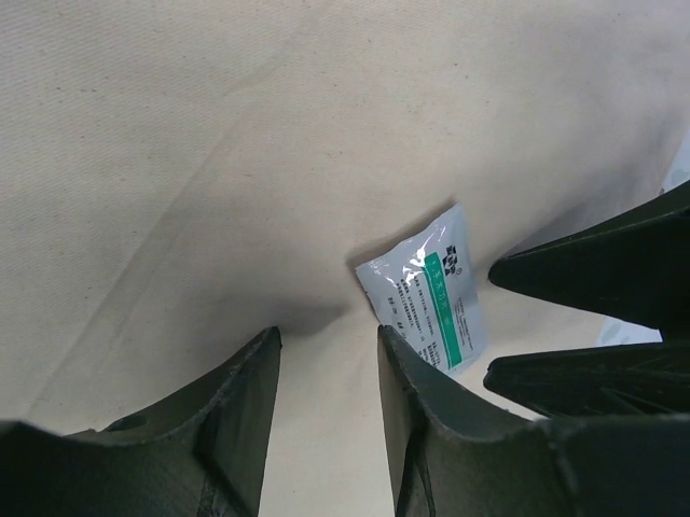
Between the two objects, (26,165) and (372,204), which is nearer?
(26,165)

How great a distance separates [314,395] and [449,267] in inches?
2.99

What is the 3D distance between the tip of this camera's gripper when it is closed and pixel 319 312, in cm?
0.8

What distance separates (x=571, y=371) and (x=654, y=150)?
0.145 meters

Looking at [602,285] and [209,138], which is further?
[602,285]

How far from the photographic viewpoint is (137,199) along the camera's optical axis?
10.9 cm

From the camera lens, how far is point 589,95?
0.559ft

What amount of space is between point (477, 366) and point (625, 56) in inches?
6.06

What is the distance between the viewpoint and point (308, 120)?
12.1 cm

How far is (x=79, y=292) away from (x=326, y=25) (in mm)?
98

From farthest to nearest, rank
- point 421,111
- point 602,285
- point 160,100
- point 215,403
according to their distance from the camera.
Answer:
point 602,285, point 421,111, point 160,100, point 215,403

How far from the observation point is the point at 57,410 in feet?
0.402

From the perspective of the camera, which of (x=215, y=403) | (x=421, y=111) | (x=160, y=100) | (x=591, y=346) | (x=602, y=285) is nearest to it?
(x=215, y=403)

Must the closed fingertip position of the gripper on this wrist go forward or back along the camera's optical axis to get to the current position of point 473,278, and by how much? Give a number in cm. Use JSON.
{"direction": "forward", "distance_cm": 3.6}

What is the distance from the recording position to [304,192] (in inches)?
5.11

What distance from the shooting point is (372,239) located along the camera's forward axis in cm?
15.0

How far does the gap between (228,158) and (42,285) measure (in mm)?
58

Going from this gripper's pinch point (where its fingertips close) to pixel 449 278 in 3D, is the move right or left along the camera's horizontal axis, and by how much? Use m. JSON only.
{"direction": "right", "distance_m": 0.049}

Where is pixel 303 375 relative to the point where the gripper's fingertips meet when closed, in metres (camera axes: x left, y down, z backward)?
(0.011, 0.019, -0.014)

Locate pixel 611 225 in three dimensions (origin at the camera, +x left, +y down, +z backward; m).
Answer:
(-0.104, -0.015, -0.167)

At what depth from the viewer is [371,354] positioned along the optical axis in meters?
0.176

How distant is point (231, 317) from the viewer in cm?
13.6

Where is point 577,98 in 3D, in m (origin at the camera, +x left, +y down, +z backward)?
(-0.091, -0.066, -0.168)

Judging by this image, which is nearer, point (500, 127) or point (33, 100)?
point (33, 100)

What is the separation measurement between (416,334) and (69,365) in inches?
4.96

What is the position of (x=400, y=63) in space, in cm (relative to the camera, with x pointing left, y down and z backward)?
(-1.5, -6.0, -12.6)

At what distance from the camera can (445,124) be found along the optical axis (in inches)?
5.65
